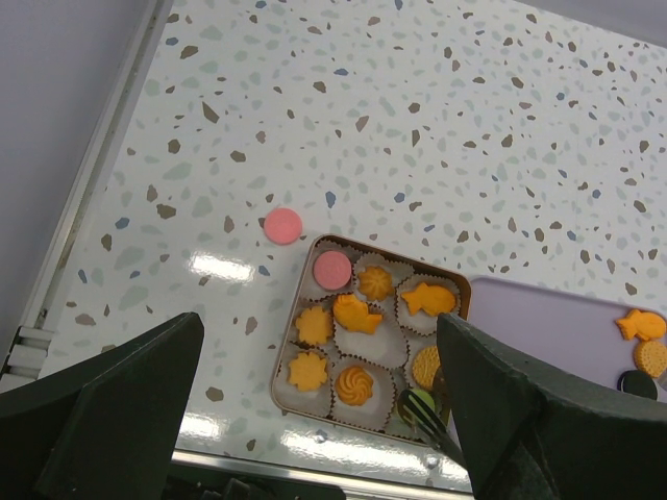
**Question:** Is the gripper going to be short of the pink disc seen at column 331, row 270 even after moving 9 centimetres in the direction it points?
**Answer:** yes

